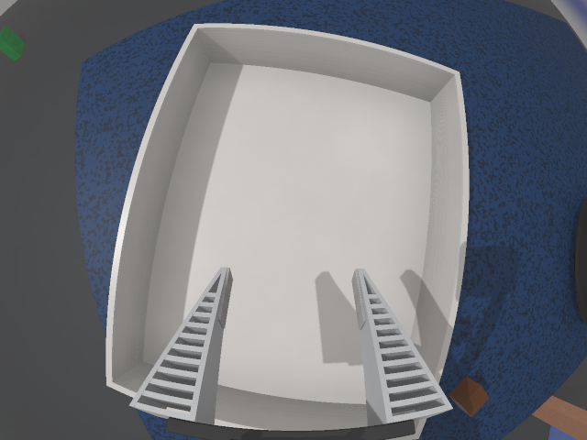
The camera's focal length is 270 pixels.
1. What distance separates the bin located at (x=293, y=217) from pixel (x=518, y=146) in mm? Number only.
282
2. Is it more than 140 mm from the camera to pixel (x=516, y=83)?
Yep.
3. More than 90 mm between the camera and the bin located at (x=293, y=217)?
Yep.
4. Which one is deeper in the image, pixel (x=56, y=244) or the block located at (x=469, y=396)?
pixel (x=56, y=244)
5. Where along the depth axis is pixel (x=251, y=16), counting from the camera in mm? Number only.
245
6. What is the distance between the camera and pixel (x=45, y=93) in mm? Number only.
1137
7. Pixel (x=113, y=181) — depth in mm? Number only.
216
